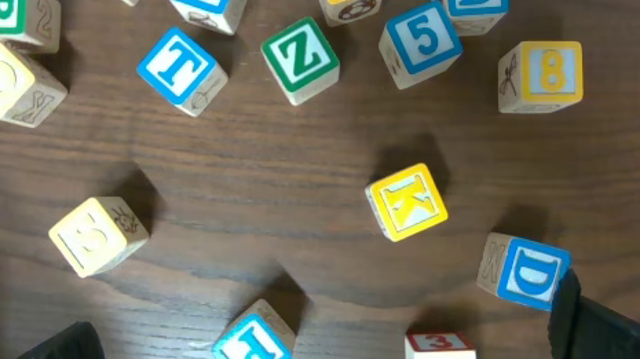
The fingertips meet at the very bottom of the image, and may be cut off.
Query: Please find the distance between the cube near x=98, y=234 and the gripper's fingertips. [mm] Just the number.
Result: 165
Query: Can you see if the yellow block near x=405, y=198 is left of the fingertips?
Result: No
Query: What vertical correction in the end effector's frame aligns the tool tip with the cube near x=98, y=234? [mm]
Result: down: 42
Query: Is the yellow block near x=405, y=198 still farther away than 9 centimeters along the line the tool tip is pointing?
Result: Yes
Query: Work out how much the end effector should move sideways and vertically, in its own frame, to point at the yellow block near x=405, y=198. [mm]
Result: right: 42 and down: 25
